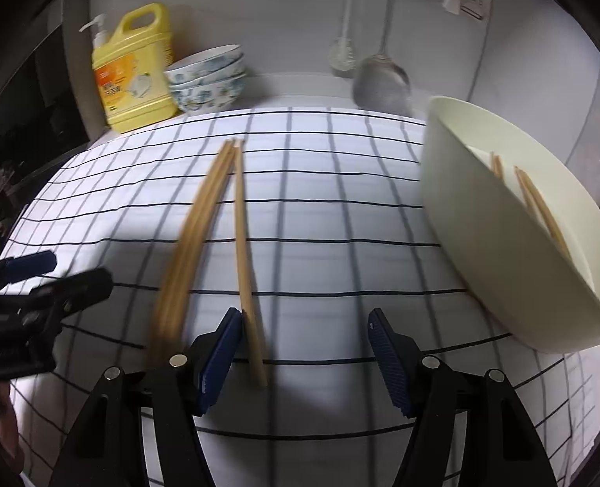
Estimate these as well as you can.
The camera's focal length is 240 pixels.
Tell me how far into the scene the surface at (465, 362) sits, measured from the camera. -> Around 10.4 centimetres.
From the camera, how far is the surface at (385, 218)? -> Around 17.3 centimetres.
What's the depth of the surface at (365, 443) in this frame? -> Around 8.1 centimetres.
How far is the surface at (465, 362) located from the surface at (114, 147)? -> Around 45.0 centimetres.
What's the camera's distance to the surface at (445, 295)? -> Around 13.4 centimetres.
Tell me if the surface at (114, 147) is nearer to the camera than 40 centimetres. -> Yes.
